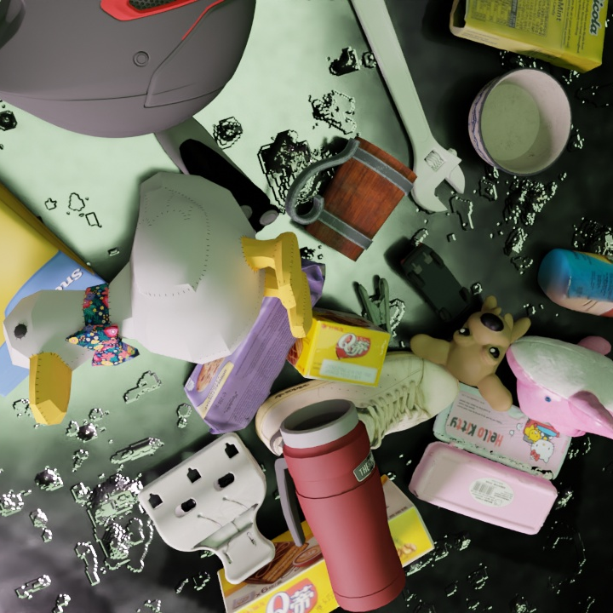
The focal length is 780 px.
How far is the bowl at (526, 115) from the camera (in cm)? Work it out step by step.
Opposite edges: (520, 68), (519, 175)
True span across the view ≈ 12.1 cm
Span in the image = sqrt((520 - 519)^2 + (175 - 68)^2) = 107 px
Depth = focal length * true span / span in the image = 780 * 12.1 / 107 = 88.2 cm
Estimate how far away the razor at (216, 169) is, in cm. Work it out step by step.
Opposite edges: (172, 127), (264, 226)
True span across the view ≈ 13.7 cm
Span in the image = sqrt((264 - 172)^2 + (226 - 127)^2) = 135 px
Depth = focal length * true span / span in the image = 780 * 13.7 / 135 = 79.2 cm
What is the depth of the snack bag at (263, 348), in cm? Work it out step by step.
Opposite edges: (191, 404), (325, 271)
True span across the view ≈ 19.7 cm
Span in the image = sqrt((325 - 191)^2 + (404 - 271)^2) = 189 px
Depth = focal length * true span / span in the image = 780 * 19.7 / 189 = 81.3 cm
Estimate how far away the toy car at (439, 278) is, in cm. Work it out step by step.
Opposite edges: (410, 250), (463, 313)
True span across the view ≈ 9.5 cm
Span in the image = sqrt((463 - 410)^2 + (313 - 250)^2) = 82 px
Depth = focal length * true span / span in the image = 780 * 9.5 / 82 = 90.4 cm
